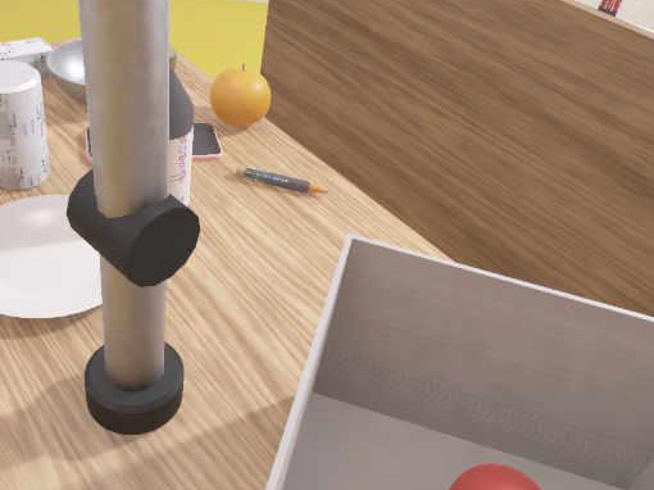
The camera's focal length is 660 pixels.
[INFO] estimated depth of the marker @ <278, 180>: 757 mm
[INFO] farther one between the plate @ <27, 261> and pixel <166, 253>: the plate @ <27, 261>
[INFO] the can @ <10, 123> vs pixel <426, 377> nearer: pixel <426, 377>
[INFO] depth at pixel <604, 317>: 440 mm
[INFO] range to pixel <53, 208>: 650 mm
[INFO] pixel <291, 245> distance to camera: 691 mm
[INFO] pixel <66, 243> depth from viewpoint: 627 mm
